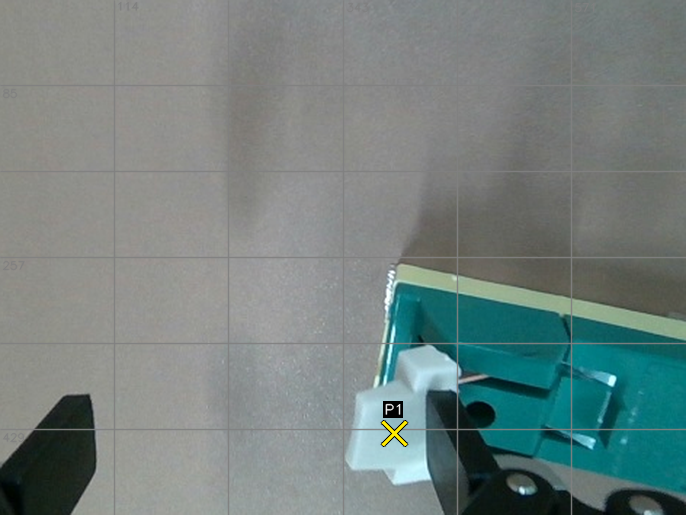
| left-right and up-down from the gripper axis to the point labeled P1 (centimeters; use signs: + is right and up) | 3.7, -0.3 |
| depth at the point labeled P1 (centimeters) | 15.3 |
